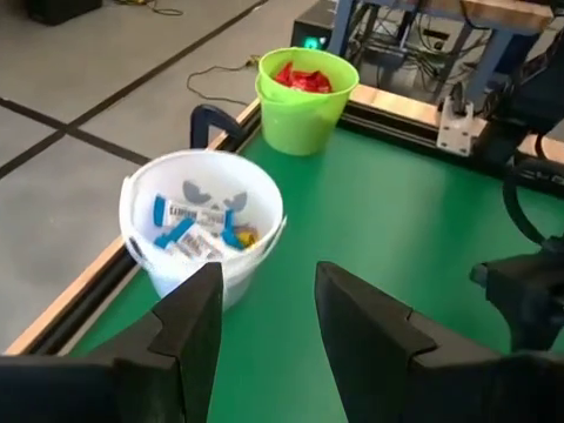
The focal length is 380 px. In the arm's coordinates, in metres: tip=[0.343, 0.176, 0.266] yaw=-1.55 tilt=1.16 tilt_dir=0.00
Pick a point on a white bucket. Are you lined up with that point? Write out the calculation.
White bucket: at (206, 178)
Going straight down, the gripper lands: below the picture
Offset right in the picture ≈ -0.041 m
Offset up in the picture ≈ 0.264 m
Picture right, in the arm's axes = (cos(yaw), sin(yaw)) = (cos(-1.55), sin(-1.55)) = (0.021, -1.000)
Picture up, in the arm's axes = (-sin(yaw), cos(yaw)) = (1.000, 0.021)
Move = offset right × picture right + offset up × picture up = -0.041 × (0.021, -1.000) + 0.264 × (1.000, 0.021) = (0.263, 0.047) m
New position = tip + move = (0.343, 0.176) + (0.263, 0.047) = (0.606, 0.223) m
Length of the move = √(0.263² + 0.047²) = 0.267 m
Lined up (within 0.02 m)? 0.267 ≥ 0.02, so no
